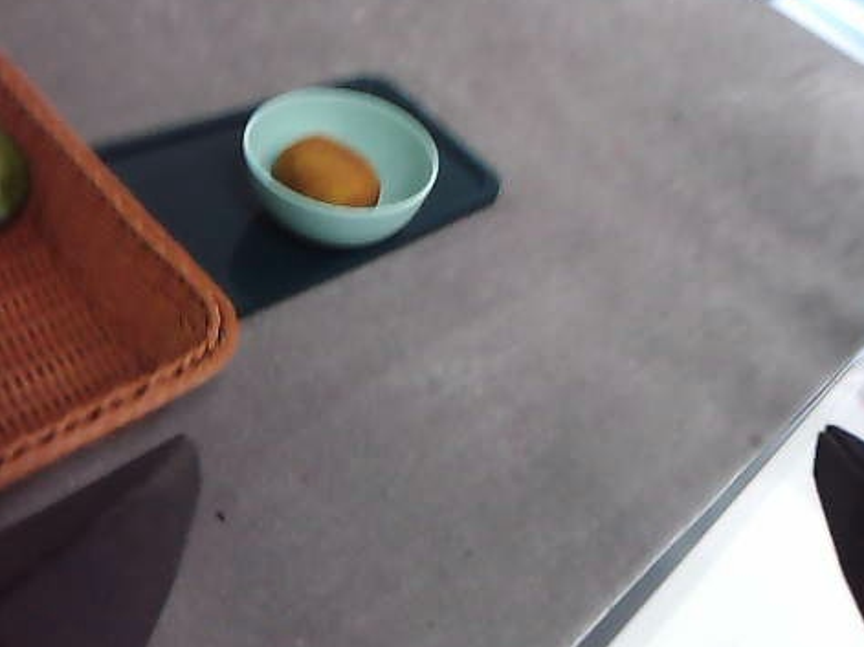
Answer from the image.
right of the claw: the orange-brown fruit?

No

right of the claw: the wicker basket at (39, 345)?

No

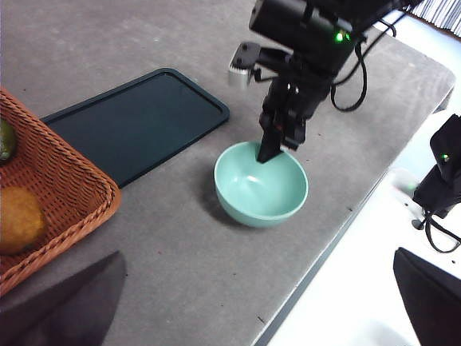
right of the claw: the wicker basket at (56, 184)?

No

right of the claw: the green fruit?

No

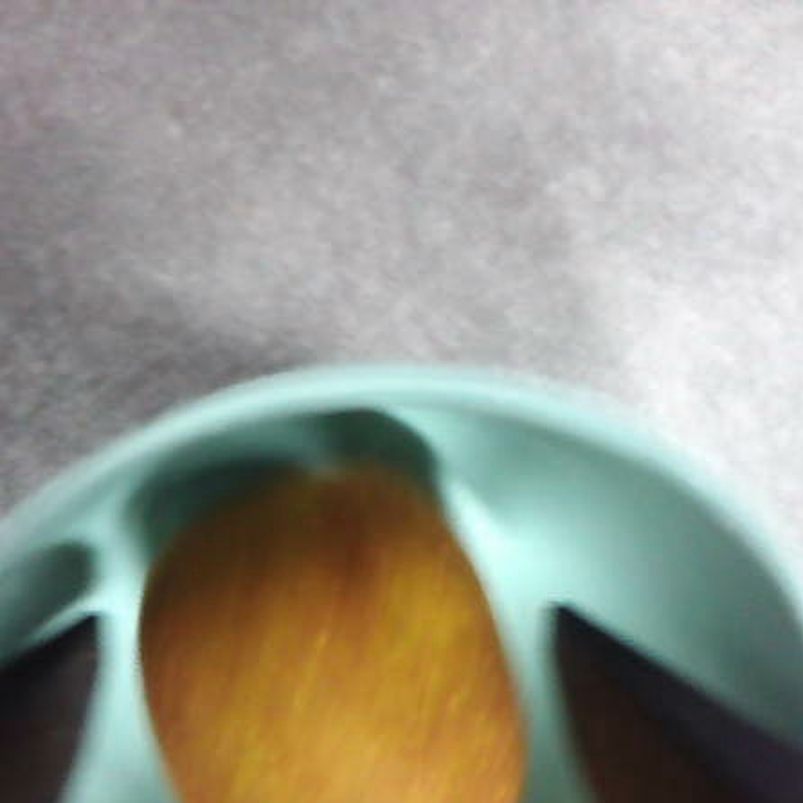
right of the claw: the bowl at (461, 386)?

Yes

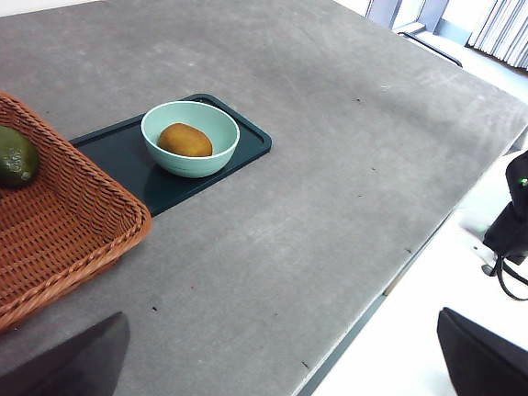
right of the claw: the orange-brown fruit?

No

